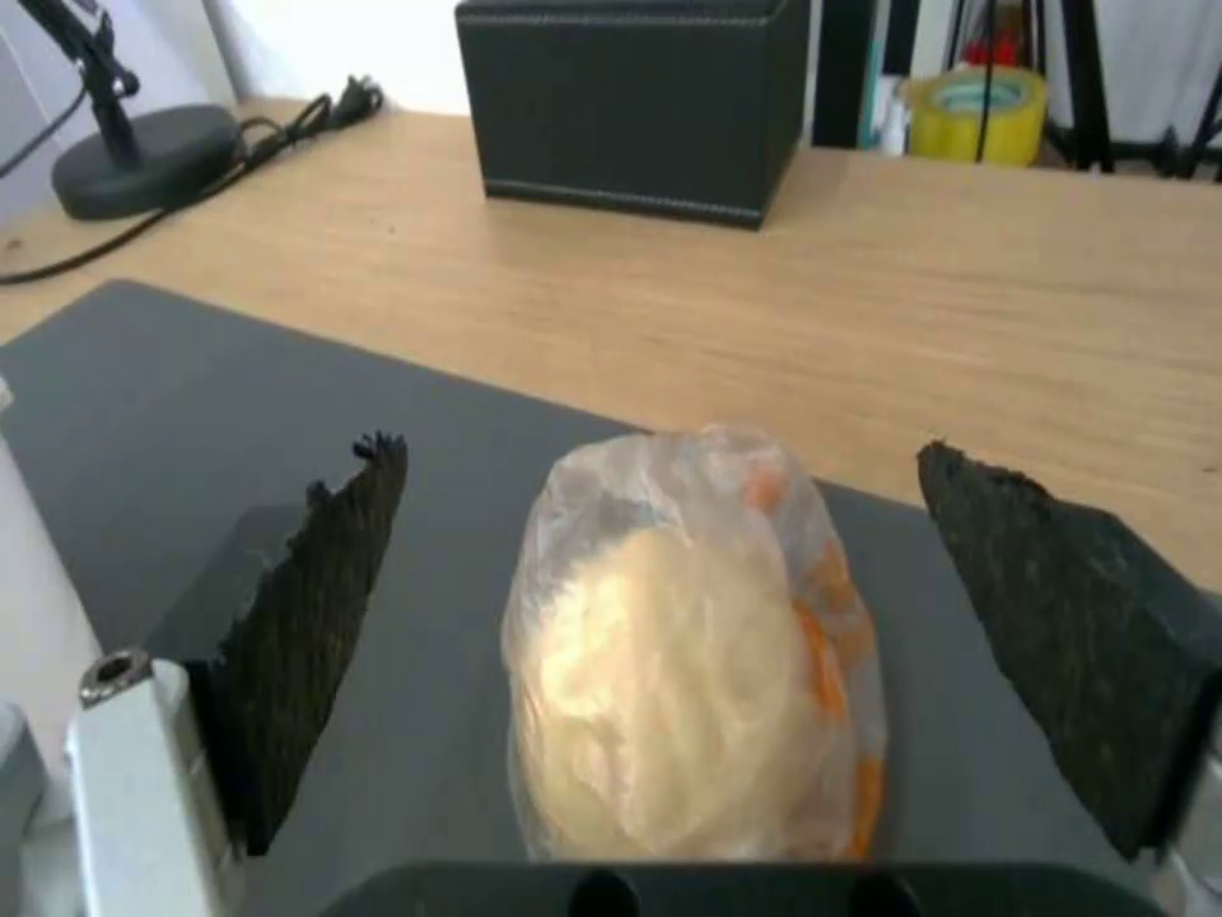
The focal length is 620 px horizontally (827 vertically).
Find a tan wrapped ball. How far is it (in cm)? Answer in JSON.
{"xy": [694, 664], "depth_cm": 13.7}
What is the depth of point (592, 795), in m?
0.14
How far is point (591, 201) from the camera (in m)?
0.42
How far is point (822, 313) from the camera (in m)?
0.32
